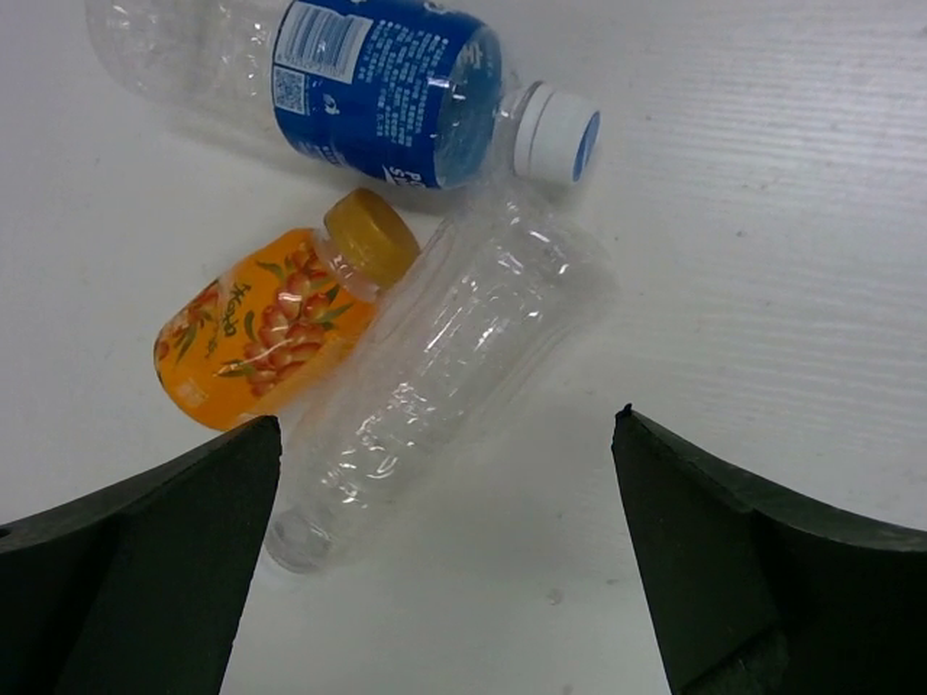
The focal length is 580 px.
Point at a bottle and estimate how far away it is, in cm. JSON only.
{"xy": [271, 325], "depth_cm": 22.2}
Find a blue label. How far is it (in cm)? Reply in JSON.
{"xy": [362, 65], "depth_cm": 18.8}
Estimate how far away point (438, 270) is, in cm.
25.5
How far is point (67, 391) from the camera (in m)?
0.35
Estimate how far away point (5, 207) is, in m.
0.34
